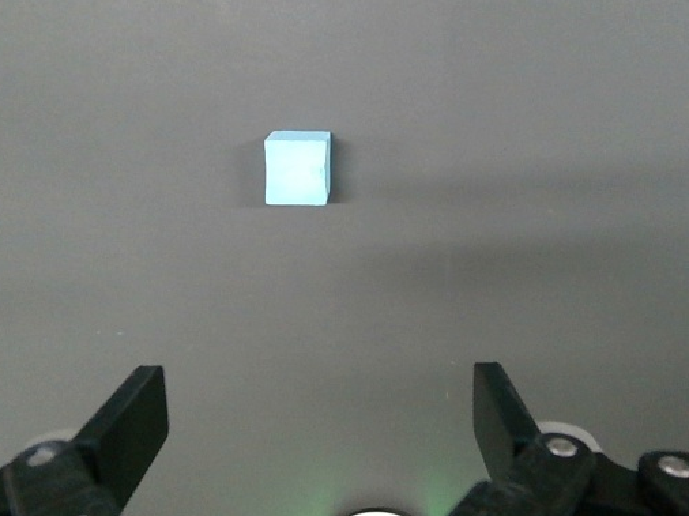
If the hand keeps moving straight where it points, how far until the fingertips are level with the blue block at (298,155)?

13.2 in.

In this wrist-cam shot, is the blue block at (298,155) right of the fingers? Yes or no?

No.

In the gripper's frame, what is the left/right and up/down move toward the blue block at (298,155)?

Left 1.7 in, then up 2.9 in.

